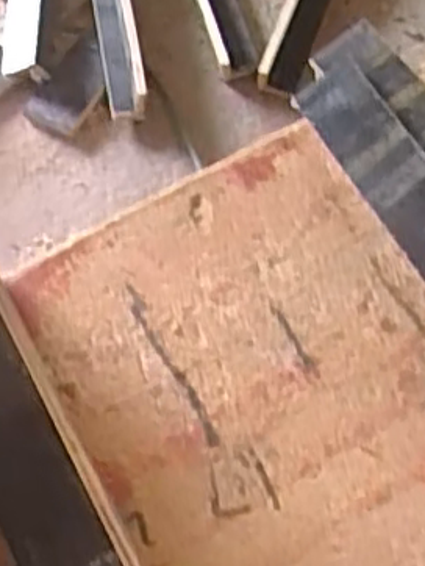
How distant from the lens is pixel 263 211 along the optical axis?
2.055 feet

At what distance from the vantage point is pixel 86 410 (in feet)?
1.86

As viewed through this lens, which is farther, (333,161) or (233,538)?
(333,161)

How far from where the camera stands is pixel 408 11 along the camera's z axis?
158.0 centimetres

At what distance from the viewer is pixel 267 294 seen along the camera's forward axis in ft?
1.96

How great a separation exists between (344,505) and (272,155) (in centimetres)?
24.0

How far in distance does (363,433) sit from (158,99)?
1.14m

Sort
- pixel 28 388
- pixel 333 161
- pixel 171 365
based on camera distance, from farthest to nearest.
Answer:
pixel 333 161 > pixel 171 365 > pixel 28 388

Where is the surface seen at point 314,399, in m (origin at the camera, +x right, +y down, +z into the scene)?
(0.061, 0.069, 0.565)

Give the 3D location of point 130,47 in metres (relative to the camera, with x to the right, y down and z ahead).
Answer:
(-0.128, -0.367, 1.464)

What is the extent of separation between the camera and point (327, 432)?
1.824 ft

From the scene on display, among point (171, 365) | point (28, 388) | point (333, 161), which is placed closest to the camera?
point (28, 388)

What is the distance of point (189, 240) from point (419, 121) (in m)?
0.17

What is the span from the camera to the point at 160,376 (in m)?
0.57

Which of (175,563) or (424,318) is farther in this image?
(424,318)

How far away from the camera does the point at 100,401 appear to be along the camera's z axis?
0.57m

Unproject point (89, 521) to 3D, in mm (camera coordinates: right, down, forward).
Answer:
(-61, 119, 474)

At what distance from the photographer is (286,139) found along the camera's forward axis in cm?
64.8

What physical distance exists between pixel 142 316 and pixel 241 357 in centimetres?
6.7

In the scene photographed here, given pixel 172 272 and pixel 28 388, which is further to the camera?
pixel 172 272

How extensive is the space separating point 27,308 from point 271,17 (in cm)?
109.3

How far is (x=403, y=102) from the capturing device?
0.64m

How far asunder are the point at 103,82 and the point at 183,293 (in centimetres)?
94.6
